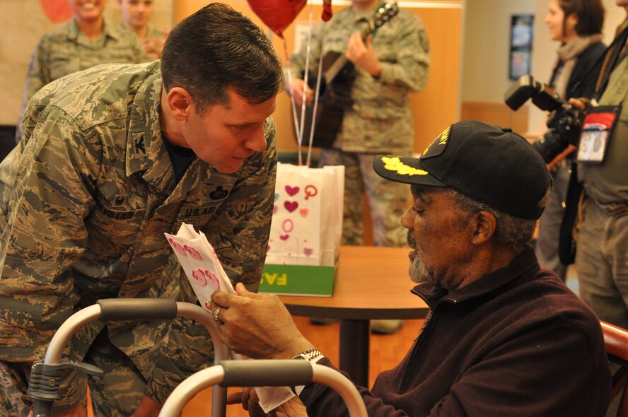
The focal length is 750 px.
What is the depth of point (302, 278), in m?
2.277
